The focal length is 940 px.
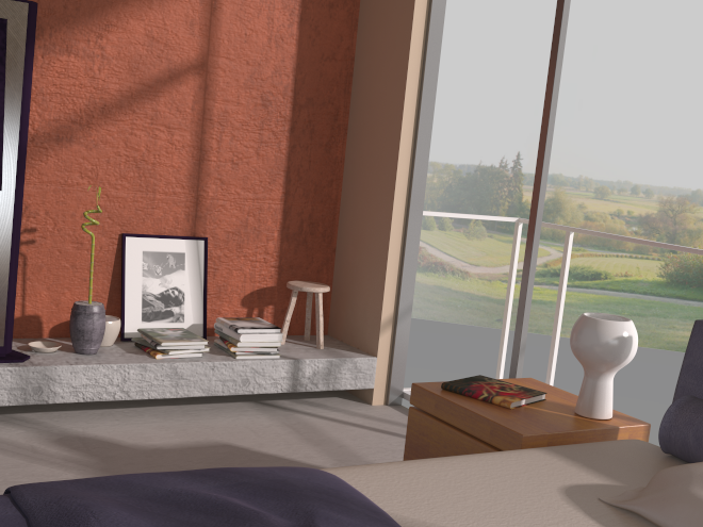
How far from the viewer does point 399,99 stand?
502cm

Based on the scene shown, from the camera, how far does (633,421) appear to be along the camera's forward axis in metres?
3.13

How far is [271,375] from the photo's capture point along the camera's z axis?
4836 millimetres

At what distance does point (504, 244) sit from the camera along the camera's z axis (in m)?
21.7

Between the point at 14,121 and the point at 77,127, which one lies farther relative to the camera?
the point at 77,127

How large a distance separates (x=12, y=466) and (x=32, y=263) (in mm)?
1305

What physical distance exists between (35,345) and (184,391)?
2.42 ft

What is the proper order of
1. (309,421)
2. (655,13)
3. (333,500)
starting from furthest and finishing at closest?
1. (655,13)
2. (309,421)
3. (333,500)

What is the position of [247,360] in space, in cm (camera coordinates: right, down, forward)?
(-52, 49, 477)

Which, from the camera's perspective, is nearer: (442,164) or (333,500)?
(333,500)

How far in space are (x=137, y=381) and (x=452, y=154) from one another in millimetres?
17820

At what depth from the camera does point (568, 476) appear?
2.47 m

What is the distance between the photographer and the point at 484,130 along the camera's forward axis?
21.6 meters

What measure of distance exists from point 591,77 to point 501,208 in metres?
3.52

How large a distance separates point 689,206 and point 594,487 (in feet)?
65.2

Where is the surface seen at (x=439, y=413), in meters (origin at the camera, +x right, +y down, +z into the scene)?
(0.30, 0.52, 3.21)

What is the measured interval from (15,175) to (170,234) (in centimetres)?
101

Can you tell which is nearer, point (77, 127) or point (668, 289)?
point (77, 127)

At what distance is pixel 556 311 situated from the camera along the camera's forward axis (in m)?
5.18

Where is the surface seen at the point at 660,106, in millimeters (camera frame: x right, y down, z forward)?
(6878, -3481, 20822)

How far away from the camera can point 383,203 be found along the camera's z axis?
5.13 metres

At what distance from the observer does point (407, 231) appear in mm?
5078

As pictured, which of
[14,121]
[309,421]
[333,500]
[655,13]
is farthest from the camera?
[655,13]
